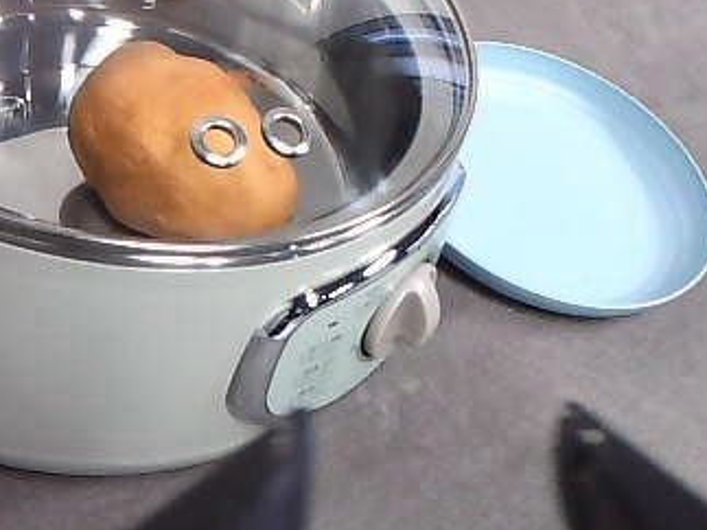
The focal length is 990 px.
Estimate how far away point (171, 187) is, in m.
0.340
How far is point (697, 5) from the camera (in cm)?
76.0
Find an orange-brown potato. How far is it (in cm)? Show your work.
Pixel: (180, 141)
Edges: (97, 196), (255, 106)
Apparent size = √((255 - 97)² + (196 - 106)²) = 182 px
True size ≈ 6.5 cm
Distance from the camera = focal length × true size / apparent size = 990 × 6.5 / 182 = 35.4 cm
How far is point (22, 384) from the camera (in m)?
0.303
